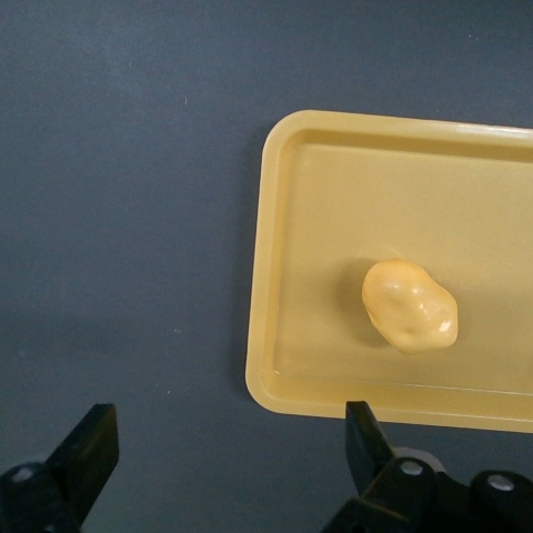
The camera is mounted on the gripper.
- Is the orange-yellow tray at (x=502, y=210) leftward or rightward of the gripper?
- right
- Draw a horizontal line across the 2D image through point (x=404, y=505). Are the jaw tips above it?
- yes
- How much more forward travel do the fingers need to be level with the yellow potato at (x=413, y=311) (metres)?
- 0.177 metres
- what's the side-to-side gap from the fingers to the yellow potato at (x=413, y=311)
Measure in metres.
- 0.131 metres right
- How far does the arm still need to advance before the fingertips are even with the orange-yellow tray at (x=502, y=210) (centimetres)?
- 21.7 centimetres
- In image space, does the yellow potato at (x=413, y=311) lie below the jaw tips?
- no
